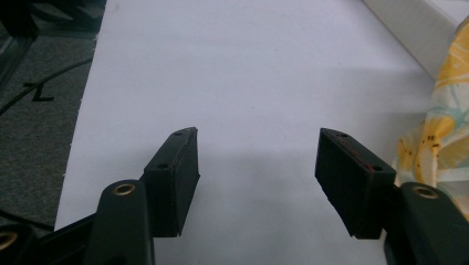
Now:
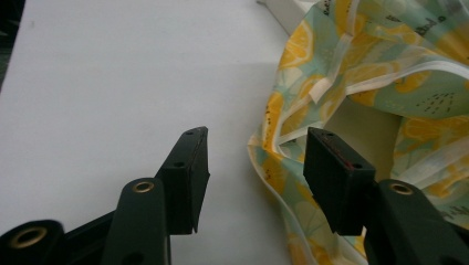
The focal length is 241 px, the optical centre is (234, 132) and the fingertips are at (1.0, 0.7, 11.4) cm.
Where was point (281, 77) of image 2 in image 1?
[451, 96]
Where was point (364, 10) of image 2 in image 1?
out of view
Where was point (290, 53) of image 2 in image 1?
[459, 61]
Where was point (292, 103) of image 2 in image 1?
[460, 131]
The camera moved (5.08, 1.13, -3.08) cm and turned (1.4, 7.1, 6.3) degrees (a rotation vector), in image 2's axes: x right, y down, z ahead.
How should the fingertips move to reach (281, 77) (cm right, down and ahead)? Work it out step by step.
In image 1: (451, 96)
Lens distortion: small
Without the rotation = (451, 96) rotated by (-1.4, -7.1, -6.3) degrees = (397, 85)
Shift in x = 397 - 281 = 116 px
Pixels from centre = 397 - 234 = 163 px
Depth = (focal length · move right - pixels from centre · move ahead) / shift = (241 · 5.08 - 163 · (-3.08)) / 116 = (1224.28 - (-502.04)) / 116 = 1726.32 / 116 = 14.9 cm
Right of the camera = (x - centre x) · depth / focal length = (281 - 234) · 14.9 / 241 = 2.9 cm
Down from the camera = (y - centre y) · depth / focal length = (77 - 132) · 14.9 / 241 = -3.4 cm
Offset = (right, down, depth) - fingertips = (2.9, -3.4, 14.9) - (1.0, 0.7, 11.4) = (1.9, -4.1, 3.5) cm
Is that point where the fingertips would close? no
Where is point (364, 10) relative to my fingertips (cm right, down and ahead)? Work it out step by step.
In image 1: out of view, so can't triangulate
Depth ≈ 15.2 cm
Right of the camera = (x - centre x) · depth / focal length = (364 - 234) · 15.2 / 241 = 8.2 cm
Down from the camera = (y - centre y) · depth / focal length = (10 - 132) · 15.2 / 241 = -7.7 cm
Offset = (right, down, depth) - fingertips = (8.2, -7.7, 15.2) - (1.0, 0.7, 11.4) = (7.2, -8.4, 3.8) cm
Is that point where the fingertips would close? no
